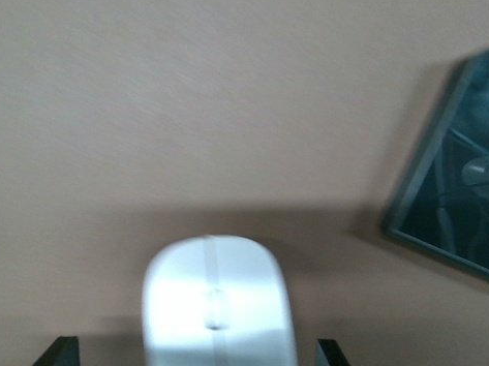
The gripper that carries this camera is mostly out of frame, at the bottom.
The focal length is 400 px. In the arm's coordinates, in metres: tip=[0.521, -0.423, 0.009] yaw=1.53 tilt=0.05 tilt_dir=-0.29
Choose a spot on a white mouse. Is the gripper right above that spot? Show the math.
White mouse: pixel (216, 316)
Spot straight below the gripper: (198, 348)
Error right in the picture ≈ 0.007 m
Error up in the picture ≈ 0.013 m
Picture right, in the arm's axes = (cos(yaw), sin(yaw)) = (cos(1.53), sin(1.53)) = (0.041, 0.999)
Picture up, in the arm's axes = (-sin(yaw), cos(yaw)) = (-0.999, 0.041)
Move = error right · picture right + error up · picture up = 0.007 · (0.041, 0.999) + 0.013 · (-0.999, 0.041) = (-0.013, 0.008) m
New position = tip + move = (0.521, -0.423) + (-0.013, 0.008) = (0.508, -0.415) m
Length of the move = √((-0.013)² + 0.008²) = 0.015 m
Lined up (within 0.02 m)? 0.015 < 0.02, so yes
